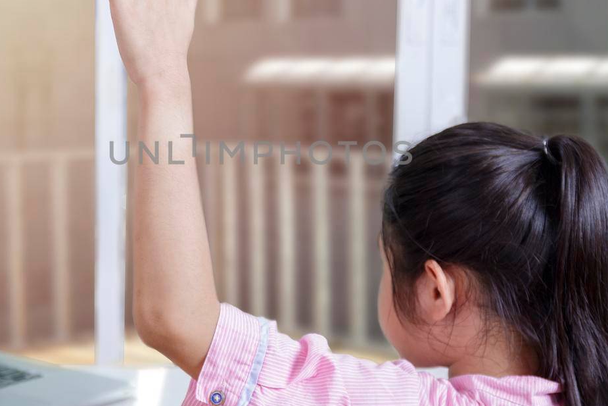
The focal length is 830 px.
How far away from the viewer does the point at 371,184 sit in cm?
316

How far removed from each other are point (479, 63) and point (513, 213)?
309cm

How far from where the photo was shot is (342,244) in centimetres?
338

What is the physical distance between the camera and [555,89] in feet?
12.2

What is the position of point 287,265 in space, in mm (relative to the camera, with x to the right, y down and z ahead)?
(-62, 228, 3075)

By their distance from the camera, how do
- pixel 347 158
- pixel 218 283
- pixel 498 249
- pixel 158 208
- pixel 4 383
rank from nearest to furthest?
pixel 158 208 → pixel 498 249 → pixel 4 383 → pixel 347 158 → pixel 218 283

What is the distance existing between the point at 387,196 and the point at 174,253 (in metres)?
0.28

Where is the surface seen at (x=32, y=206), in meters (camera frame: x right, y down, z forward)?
(-1.11, 0.01, 3.36)

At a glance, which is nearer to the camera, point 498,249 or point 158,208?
point 158,208

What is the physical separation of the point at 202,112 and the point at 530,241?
2857 millimetres

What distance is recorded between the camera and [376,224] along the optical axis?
10.5ft

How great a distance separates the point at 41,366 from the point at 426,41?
780mm

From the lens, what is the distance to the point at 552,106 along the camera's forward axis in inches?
146

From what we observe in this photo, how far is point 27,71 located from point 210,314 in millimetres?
3004

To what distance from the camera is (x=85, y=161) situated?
3.34m

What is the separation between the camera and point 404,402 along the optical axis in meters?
0.72

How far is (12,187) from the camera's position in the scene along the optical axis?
2964 mm

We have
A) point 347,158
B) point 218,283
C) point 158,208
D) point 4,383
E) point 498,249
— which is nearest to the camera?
point 158,208

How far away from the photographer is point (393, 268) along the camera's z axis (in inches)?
33.3

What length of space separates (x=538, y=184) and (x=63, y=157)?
8.39 feet

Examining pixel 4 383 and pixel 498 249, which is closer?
pixel 498 249

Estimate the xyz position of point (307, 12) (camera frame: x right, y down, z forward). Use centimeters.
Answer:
(1, -81, 349)

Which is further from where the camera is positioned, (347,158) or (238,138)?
(238,138)
